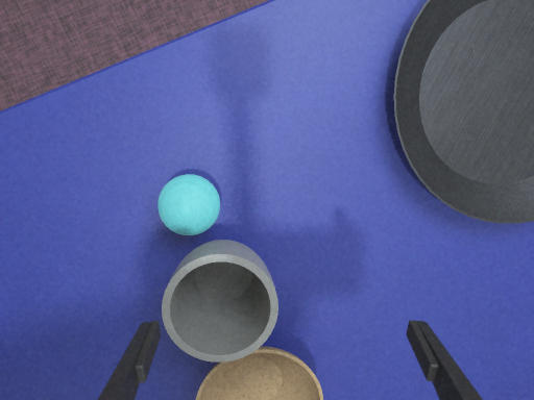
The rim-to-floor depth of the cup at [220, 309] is 0.055 meters.
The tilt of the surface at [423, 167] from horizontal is 37 deg.
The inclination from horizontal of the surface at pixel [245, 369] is 1 deg.
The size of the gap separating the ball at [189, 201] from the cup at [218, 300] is 0.007 meters.
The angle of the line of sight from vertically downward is 11 deg.
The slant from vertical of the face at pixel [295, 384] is 45 deg.
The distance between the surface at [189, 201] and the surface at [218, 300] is 0.088 meters.
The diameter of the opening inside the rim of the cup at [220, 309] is 0.058 meters.
